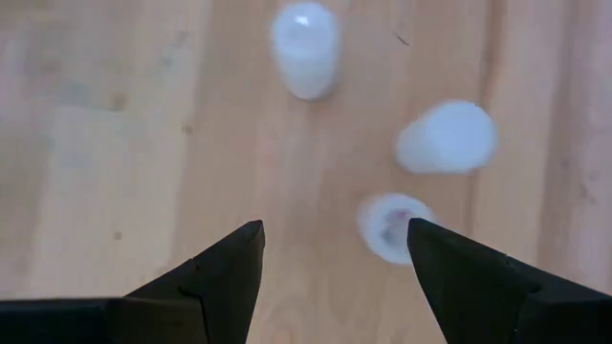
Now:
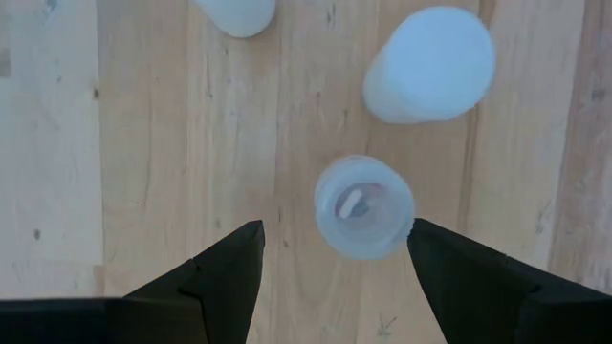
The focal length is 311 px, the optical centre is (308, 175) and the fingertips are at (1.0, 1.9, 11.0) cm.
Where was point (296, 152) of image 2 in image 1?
[339, 189]
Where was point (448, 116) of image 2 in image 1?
[459, 172]
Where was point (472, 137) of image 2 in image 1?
[474, 190]
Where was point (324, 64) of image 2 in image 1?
[366, 127]
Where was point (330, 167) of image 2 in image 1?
[364, 202]
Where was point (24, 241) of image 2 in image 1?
[106, 240]
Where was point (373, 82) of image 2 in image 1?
[405, 144]
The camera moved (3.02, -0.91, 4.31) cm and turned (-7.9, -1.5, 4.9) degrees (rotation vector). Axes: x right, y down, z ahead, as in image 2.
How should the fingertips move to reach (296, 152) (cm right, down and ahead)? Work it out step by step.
In image 1: (339, 189)
Lens distortion: small
With the camera's turn undone = (339, 189) rotated by (7.9, 1.5, -4.9) degrees = (347, 143)
Disparity in x = 347 - 296 = 51 px
Pixels from centre = 347 - 308 = 39 px
Depth = (focal length · move right - pixels from centre · move ahead) / disparity = (311 · 3.02 - 39 · 4.31) / 51 = (939.22 - 168.09) / 51 = 771.13 / 51 = 15.1 cm
Right of the camera = (x - centre x) · depth / focal length = (296 - 308) · 15.1 / 311 = -0.6 cm
Down from the camera = (y - centre y) · depth / focal length = (152 - 175) · 15.1 / 311 = -1.1 cm
Offset = (right, down, depth) - fingertips = (-0.6, -1.1, 15.1) - (1.0, 1.9, 11.0) = (-1.6, -3.0, 4.1) cm
Is that point where the fingertips would close? no
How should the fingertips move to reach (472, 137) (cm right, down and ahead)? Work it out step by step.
In image 1: (474, 190)
Lens distortion: small, but there's too little parallax to triangulate reliably
Depth by eye ≈ 15.0 cm
Right of the camera = (x - centre x) · depth / focal length = (472 - 308) · 15.0 / 311 = 7.9 cm
Down from the camera = (y - centre y) · depth / focal length = (137 - 175) · 15.0 / 311 = -1.8 cm
Offset = (right, down, depth) - fingertips = (7.9, -1.8, 15.0) - (1.0, 1.9, 11.0) = (6.9, -3.7, 4.0) cm
Is that point where the fingertips would close? no
